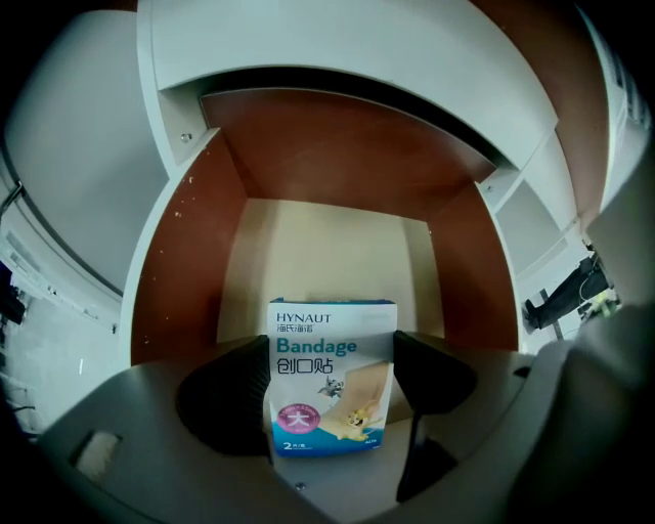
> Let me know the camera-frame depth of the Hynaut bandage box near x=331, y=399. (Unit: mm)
90 mm.
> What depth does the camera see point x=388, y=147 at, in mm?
114 mm.
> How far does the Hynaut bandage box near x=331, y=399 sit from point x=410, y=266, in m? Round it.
0.18 m.
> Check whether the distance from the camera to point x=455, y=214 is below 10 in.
Yes.
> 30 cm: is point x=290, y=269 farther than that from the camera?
No.
